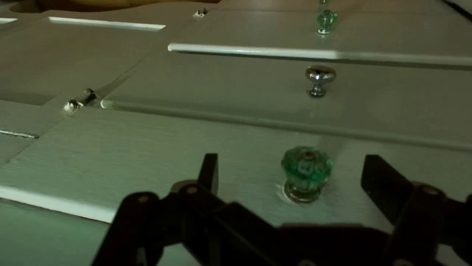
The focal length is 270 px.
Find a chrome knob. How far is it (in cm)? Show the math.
Pixel: (320, 74)
Endpoints: (320, 65), (320, 96)
Size in pixels = 96 - 65 = 31 px
Actual size ~ 3.4 cm
Depth = focal length * actual size / size in pixels = 270 * 3.4 / 31 = 29.6 cm
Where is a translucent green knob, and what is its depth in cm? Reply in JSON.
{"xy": [326, 17], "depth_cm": 39.6}
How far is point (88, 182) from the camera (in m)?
0.20
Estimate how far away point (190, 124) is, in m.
0.25
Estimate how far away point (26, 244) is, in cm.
17.0
